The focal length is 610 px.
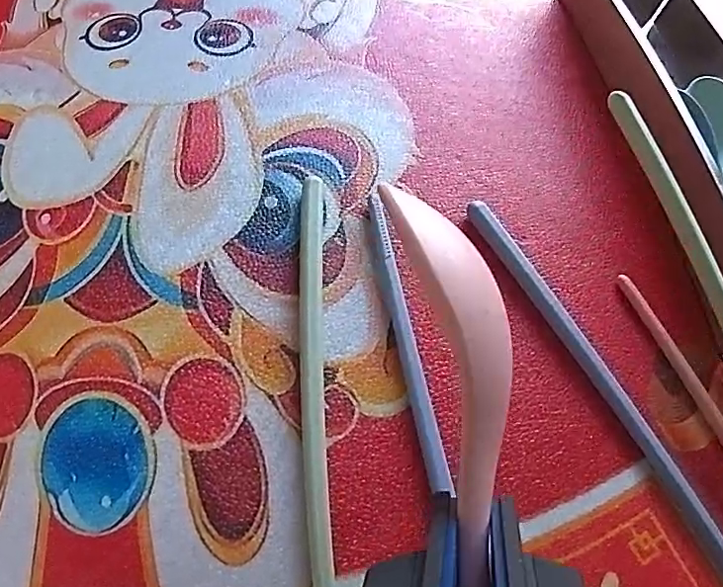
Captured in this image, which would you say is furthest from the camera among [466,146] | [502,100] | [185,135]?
[502,100]

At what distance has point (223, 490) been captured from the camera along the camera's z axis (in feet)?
0.530

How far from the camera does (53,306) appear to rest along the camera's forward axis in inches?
7.05

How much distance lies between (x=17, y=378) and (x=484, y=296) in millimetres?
140

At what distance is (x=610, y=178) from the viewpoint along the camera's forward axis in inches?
10.49

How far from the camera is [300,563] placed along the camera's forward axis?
15.5 cm

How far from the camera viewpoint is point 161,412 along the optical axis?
169 millimetres

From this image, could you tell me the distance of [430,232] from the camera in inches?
5.08

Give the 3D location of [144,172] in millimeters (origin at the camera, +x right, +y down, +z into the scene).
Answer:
(-81, -45, 213)

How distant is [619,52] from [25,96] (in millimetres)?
292

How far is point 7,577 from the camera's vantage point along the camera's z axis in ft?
0.442

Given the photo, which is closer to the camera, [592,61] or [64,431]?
[64,431]

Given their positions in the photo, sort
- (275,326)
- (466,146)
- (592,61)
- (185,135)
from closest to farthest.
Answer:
(275,326) < (185,135) < (466,146) < (592,61)

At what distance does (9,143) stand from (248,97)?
101 millimetres

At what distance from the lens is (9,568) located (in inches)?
5.35

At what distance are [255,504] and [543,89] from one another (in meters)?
0.242

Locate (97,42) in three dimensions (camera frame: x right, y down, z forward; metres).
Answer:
(-0.124, -0.115, 0.245)

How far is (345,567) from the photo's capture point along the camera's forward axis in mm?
156

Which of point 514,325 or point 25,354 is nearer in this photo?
point 25,354

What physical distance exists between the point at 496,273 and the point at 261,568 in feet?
0.434

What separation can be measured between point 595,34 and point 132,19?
25.2 centimetres

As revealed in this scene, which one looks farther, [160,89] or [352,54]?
[352,54]

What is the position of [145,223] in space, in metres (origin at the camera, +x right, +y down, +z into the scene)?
(-0.075, -0.025, 0.202)
